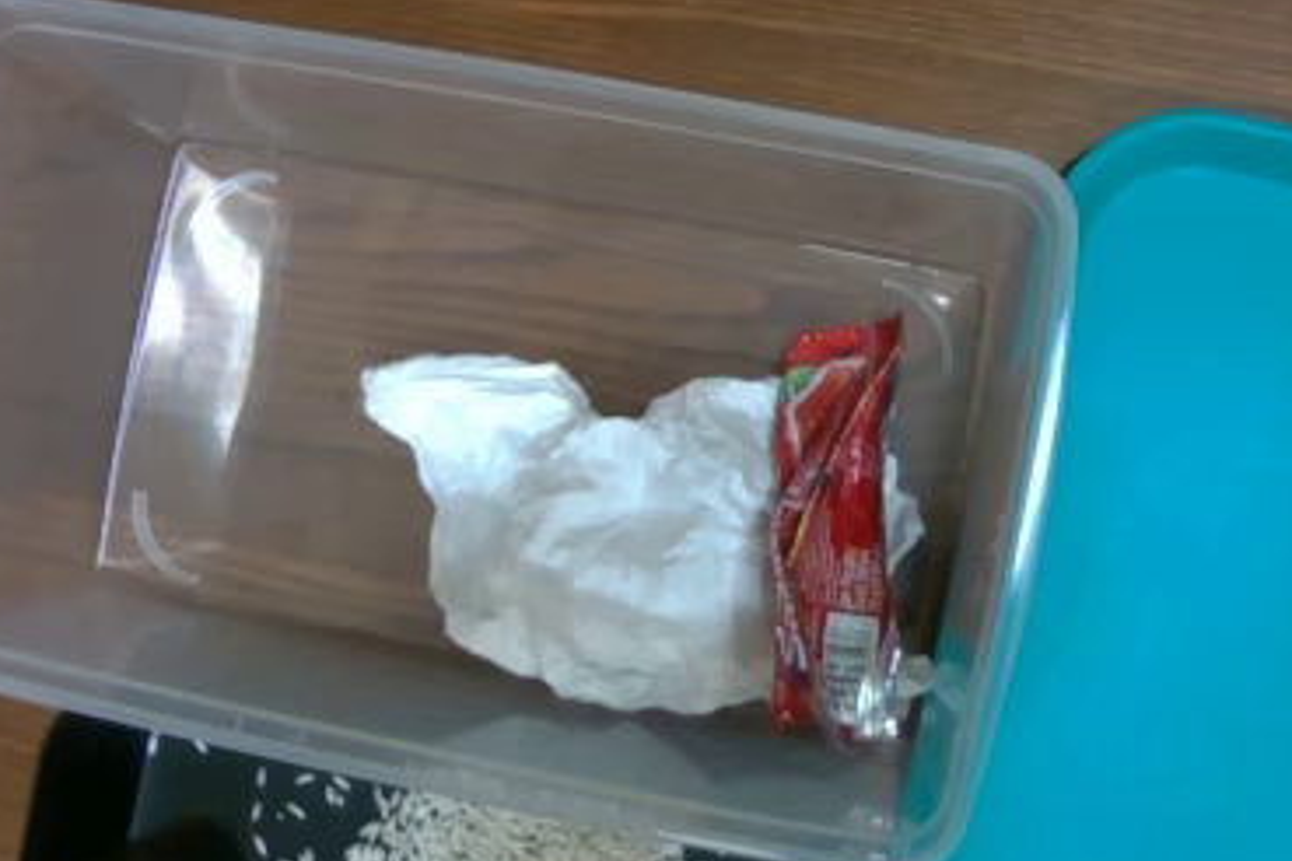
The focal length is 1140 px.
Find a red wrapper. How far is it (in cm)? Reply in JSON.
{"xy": [842, 365], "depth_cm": 35.9}
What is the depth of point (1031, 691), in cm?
37.5
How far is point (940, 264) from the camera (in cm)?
37.5
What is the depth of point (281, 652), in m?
0.38
